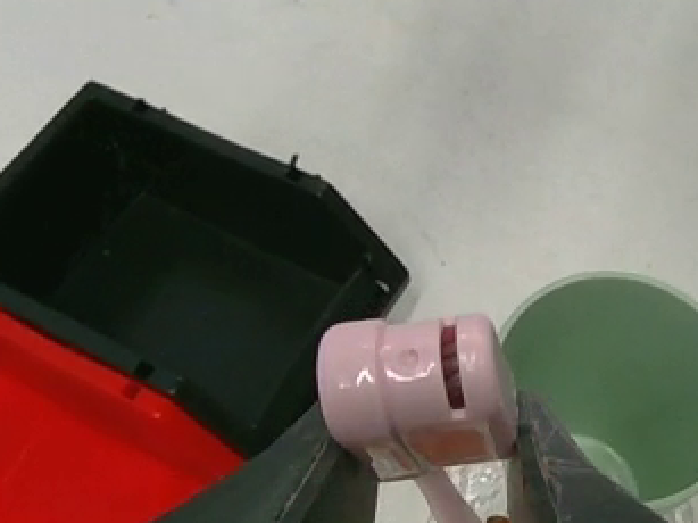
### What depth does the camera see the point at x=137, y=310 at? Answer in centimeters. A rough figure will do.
About 48 centimeters.

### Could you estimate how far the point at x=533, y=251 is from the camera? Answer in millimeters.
About 474 millimeters.

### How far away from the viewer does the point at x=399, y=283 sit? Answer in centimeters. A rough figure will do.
Looks like 44 centimeters.

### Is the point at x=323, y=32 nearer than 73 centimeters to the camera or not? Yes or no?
yes

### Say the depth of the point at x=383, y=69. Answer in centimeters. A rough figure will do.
Roughly 56 centimeters from the viewpoint.

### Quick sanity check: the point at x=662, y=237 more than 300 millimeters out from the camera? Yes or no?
yes

